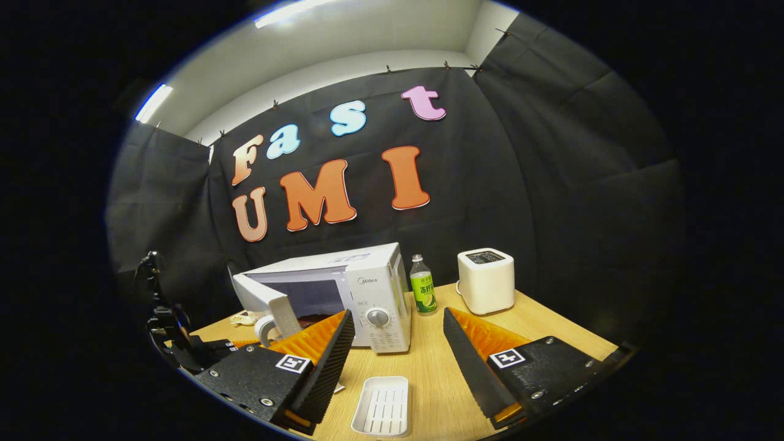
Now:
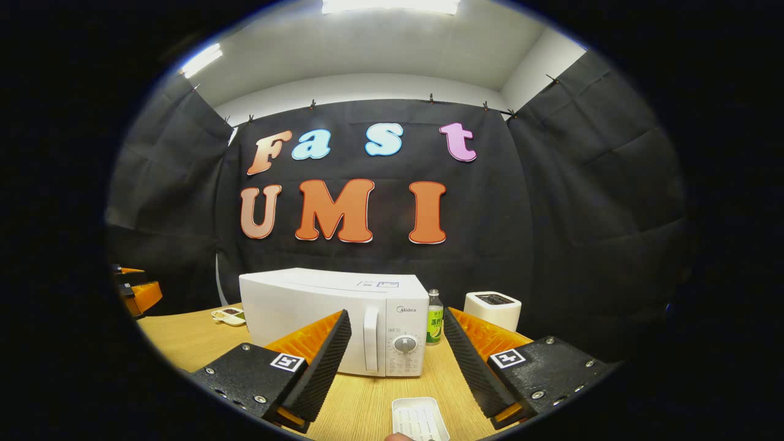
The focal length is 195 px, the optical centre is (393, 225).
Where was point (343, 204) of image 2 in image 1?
[322, 188]
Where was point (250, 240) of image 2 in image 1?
[251, 244]
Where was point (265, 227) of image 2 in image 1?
[260, 228]
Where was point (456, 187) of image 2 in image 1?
[430, 146]
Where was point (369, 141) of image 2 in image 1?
[334, 123]
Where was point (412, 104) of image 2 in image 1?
[370, 79]
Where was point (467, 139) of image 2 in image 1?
[432, 99]
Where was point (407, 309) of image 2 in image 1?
[367, 280]
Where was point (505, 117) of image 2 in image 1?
[470, 73]
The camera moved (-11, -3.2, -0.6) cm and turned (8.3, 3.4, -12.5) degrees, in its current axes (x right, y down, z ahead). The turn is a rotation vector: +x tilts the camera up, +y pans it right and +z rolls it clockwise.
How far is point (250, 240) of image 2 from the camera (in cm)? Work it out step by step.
In image 1: (251, 244)
Lens distortion: too large to triangulate
Depth by eye ≈ 79.5 cm
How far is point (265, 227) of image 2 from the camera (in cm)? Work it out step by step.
In image 1: (260, 228)
Lens distortion: too large to triangulate
Depth by eye ≈ 80.2 cm
